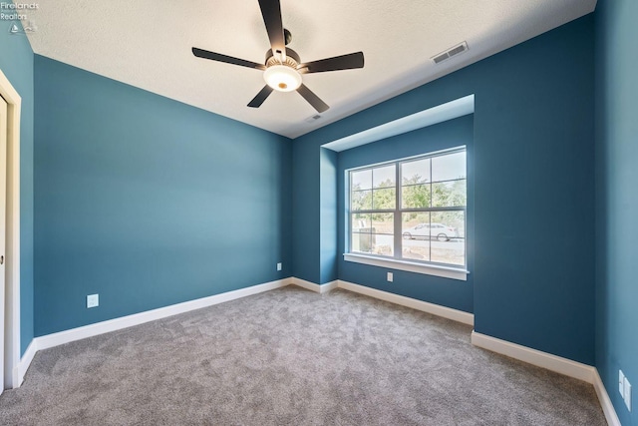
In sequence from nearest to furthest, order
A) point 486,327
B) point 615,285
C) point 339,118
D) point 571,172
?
point 615,285 → point 571,172 → point 486,327 → point 339,118

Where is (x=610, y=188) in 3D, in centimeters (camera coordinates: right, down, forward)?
(187, -16, 152)

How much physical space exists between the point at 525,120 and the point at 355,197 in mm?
2553

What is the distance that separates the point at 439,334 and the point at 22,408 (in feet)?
10.9

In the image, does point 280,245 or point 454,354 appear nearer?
point 454,354

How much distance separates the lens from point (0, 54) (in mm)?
1571

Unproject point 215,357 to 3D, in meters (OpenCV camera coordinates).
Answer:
(-0.92, 1.29, 2.11)

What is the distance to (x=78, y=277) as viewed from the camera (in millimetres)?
2414

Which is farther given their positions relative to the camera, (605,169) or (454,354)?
(454,354)

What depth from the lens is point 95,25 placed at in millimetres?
1916

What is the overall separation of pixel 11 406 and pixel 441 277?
12.7ft

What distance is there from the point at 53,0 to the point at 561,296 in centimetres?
443

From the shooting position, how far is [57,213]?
7.59 ft

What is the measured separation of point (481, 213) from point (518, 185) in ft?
1.22

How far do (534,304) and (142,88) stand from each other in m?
4.64

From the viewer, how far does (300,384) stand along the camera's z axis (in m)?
1.76

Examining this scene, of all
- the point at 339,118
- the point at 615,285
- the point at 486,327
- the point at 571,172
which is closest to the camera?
the point at 615,285

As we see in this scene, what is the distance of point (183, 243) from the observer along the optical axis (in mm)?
3158

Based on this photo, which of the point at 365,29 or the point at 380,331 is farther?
the point at 380,331

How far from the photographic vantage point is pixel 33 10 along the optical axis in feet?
5.76

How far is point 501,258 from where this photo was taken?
7.20ft

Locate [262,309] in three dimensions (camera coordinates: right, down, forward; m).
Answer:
(-0.76, 1.30, 3.19)

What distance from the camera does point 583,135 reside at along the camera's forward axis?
6.02 feet
